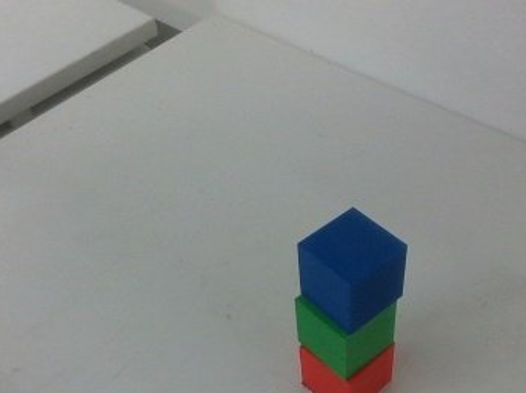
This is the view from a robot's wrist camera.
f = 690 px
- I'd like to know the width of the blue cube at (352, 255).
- Somewhere near 3 in.
